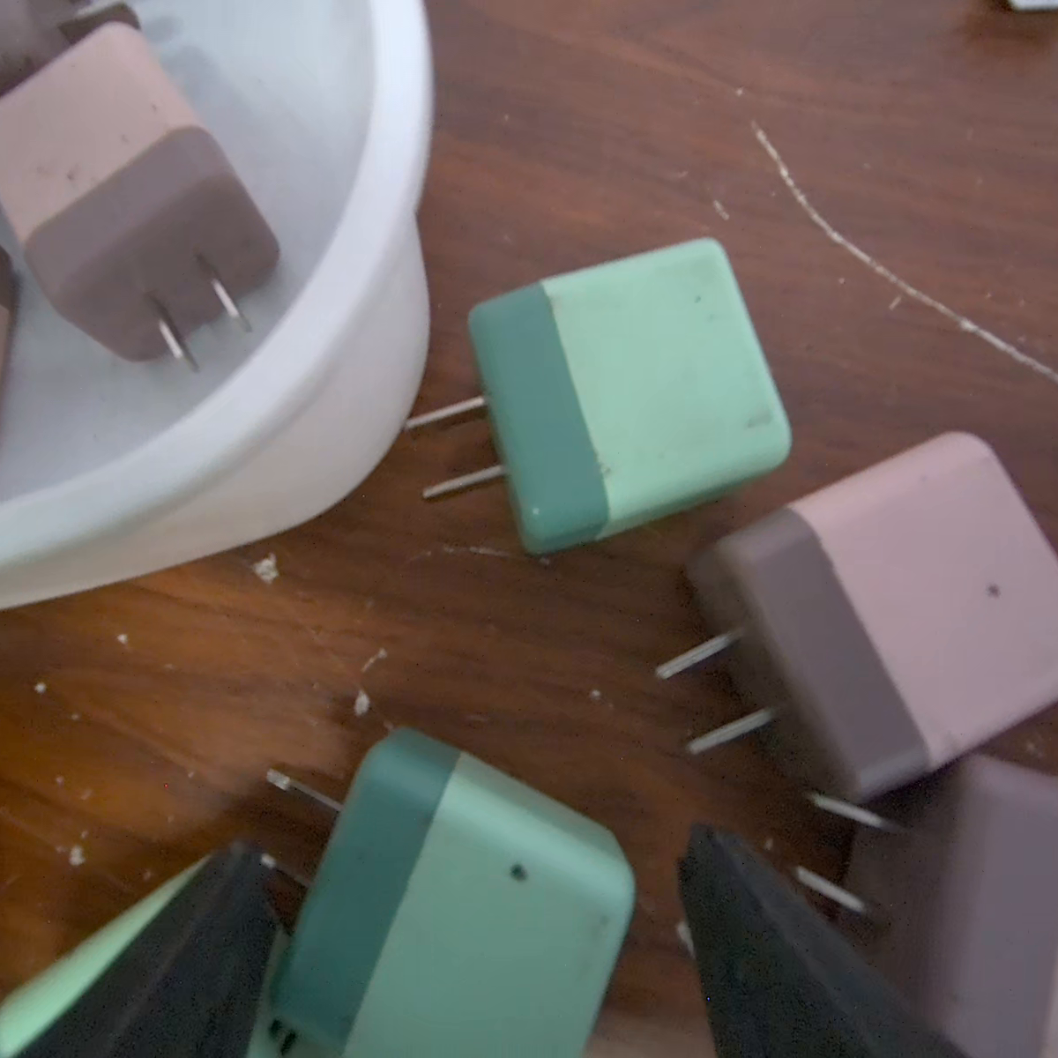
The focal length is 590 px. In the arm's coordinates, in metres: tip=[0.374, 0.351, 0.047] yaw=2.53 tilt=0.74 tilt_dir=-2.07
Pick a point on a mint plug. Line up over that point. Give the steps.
Mint plug: pixel (491, 935)
Where the gripper would land: (460, 870)
Gap right in the image ≈ 0.005 m
Gap up in the image ≈ -0.009 m
Image right, in the arm's axes = (cos(yaw), sin(yaw)) = (cos(2.53), sin(2.53)) = (-0.819, 0.574)
Image up, in the arm's axes = (-sin(yaw), cos(yaw)) = (-0.574, -0.819)
Move = gap right · image right + gap up · image up = 0.005 · (-0.819, 0.574) + (-0.009) · (-0.574, -0.819) = (0.001, 0.010) m
New position = tip + move = (0.374, 0.351) + (0.001, 0.010) = (0.375, 0.361) m
Length of the move = √(0.001² + 0.010²) = 0.010 m
Already lined up (within 0.02 m)? 0.010 < 0.02, so yes
